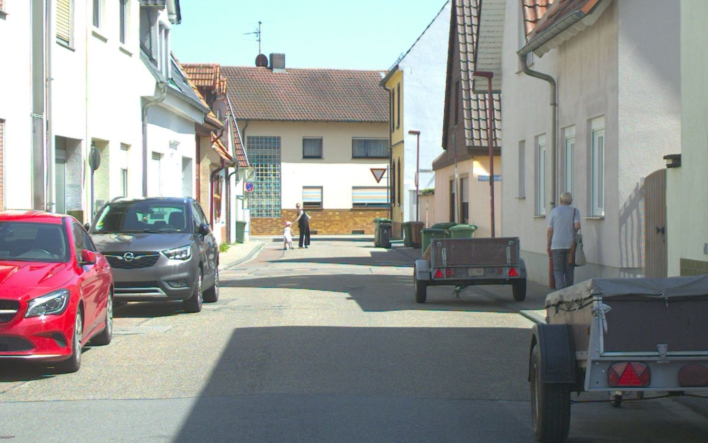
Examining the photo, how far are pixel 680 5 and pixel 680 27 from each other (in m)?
0.30

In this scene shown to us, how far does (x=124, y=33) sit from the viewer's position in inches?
1266

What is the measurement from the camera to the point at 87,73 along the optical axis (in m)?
28.5

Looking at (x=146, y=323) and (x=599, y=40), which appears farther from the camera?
(x=599, y=40)

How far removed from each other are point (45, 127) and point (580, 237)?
837 cm

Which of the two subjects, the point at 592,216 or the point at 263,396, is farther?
the point at 592,216

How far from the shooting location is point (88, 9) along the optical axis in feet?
93.8

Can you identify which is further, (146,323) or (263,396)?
(146,323)

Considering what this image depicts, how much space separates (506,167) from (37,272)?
21.7m

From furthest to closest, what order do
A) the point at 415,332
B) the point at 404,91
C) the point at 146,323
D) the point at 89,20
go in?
the point at 404,91
the point at 89,20
the point at 146,323
the point at 415,332

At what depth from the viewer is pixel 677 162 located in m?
22.3

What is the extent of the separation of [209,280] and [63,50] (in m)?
6.20

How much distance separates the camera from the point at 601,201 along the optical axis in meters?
24.9

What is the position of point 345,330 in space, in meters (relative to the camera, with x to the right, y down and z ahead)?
(-0.09, 1.26, 18.95)

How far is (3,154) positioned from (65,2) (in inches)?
178

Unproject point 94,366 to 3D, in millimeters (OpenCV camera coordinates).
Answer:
(-2358, 1307, 14780)

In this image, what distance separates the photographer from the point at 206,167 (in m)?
45.3

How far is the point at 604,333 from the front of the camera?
9.07 metres

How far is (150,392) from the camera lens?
13.1 m

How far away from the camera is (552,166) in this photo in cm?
3041

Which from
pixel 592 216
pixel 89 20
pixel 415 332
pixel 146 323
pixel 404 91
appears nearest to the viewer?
pixel 415 332

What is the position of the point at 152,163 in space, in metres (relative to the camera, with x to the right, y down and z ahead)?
(-4.41, -1.26, 35.64)

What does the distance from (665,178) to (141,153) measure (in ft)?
51.2
